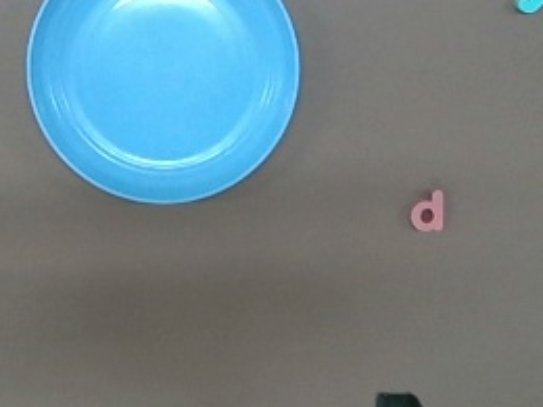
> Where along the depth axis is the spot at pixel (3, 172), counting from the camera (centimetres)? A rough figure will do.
61
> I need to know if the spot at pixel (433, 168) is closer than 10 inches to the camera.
no
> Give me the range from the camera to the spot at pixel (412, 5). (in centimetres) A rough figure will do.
61
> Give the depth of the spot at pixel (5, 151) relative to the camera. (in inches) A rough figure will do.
24
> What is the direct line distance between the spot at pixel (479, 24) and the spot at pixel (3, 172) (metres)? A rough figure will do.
0.38
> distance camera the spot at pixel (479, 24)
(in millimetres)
615
